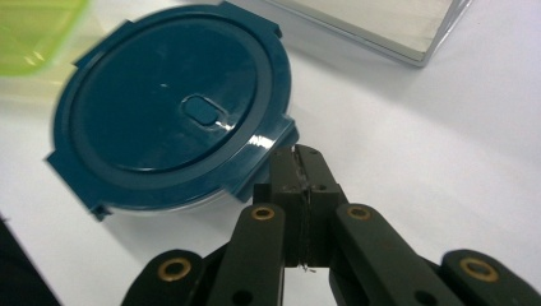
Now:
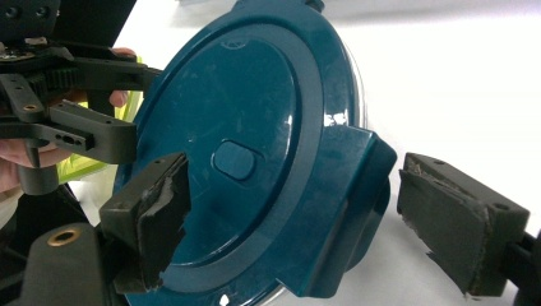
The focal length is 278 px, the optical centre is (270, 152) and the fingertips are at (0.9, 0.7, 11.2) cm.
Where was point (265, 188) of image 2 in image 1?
[222, 133]
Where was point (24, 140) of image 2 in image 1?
out of view
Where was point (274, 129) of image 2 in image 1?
[236, 100]
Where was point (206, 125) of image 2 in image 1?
[179, 79]
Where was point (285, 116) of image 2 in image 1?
[245, 95]
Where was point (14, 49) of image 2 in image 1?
out of view
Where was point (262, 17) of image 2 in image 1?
[240, 23]
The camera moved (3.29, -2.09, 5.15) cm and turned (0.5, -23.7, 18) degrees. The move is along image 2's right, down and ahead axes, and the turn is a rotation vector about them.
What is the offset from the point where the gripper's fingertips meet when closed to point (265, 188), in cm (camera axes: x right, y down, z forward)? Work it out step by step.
Same point in image 1: (222, 133)
Lens distortion: small
With the camera's turn undone = (222, 133) rotated by (-0.5, 23.7, -18) degrees = (334, 133)
Parallax in x = 334 - 265 = 69 px
Pixels from centre = 334 - 270 = 64 px
Depth = (focal length × move right - pixels from centre × move ahead) / parallax = (278 × 3.29 - 64 × 5.15) / 69 = (914.62 - 329.6) / 69 = 585.02 / 69 = 8.5 cm
Right of the camera = (x - centre x) × depth / focal length = (265 - 270) × 8.5 / 278 = -0.2 cm
Down from the camera = (y - centre y) × depth / focal length = (188 - 152) × 8.5 / 278 = 1.1 cm
Offset = (right, down, depth) - fingertips = (-0.2, 1.1, 8.5) - (0.9, 0.7, 11.2) = (-1.1, 0.4, -2.7) cm
Is that point where the fingertips would close? maybe
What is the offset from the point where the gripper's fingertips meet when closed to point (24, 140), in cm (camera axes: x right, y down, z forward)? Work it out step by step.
Same point in image 1: out of view, so can't triangulate
Depth ≈ 15.0 cm
Right of the camera = (x - centre x) × depth / focal length = (24 - 270) × 15.0 / 278 = -13.3 cm
Down from the camera = (y - centre y) × depth / focal length = (140 - 152) × 15.0 / 278 = -0.6 cm
Offset = (right, down, depth) - fingertips = (-13.3, -0.6, 15.0) - (0.9, 0.7, 11.2) = (-14.2, -1.3, 3.8) cm
Is that point where the fingertips would close? no
